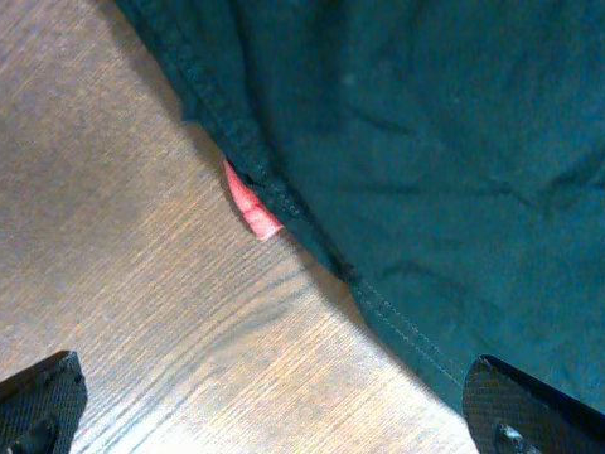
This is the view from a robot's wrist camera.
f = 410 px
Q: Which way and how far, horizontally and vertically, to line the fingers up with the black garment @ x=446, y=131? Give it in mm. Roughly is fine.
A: 85 millimeters right and 29 millimeters up
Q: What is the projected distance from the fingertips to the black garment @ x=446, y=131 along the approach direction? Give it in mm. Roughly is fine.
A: 132 millimeters
